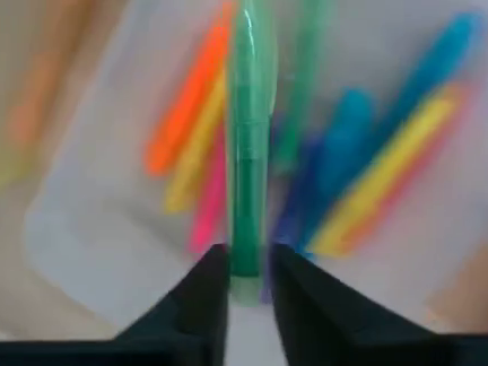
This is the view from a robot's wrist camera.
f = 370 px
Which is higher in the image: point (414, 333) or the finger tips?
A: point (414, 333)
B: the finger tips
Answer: B
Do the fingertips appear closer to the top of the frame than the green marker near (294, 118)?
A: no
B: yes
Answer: A
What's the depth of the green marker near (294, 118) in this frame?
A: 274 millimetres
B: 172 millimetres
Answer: B
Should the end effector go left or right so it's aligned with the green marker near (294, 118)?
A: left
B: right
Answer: B
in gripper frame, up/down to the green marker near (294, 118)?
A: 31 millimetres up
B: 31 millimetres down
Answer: A
